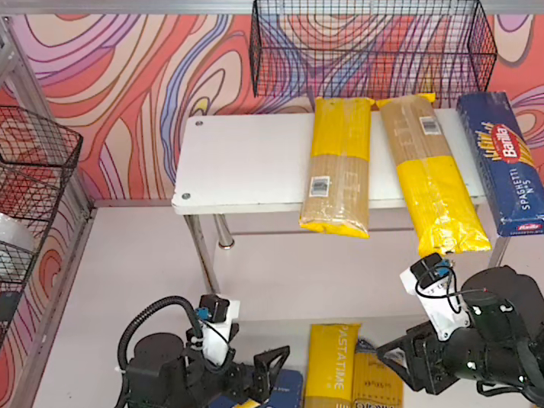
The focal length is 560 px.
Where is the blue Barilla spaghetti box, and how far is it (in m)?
(523, 207), 0.690 m
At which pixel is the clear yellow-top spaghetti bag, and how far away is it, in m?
(338, 202), 0.724 m
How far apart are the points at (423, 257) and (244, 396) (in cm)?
31.0
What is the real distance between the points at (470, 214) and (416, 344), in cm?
19.3
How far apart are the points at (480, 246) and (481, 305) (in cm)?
17.1
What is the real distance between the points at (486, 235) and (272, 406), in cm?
41.3
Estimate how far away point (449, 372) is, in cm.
62.5
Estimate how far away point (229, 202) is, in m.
0.748
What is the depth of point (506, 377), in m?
0.566
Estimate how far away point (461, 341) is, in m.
0.611
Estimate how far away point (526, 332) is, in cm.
51.8
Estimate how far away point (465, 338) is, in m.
0.609
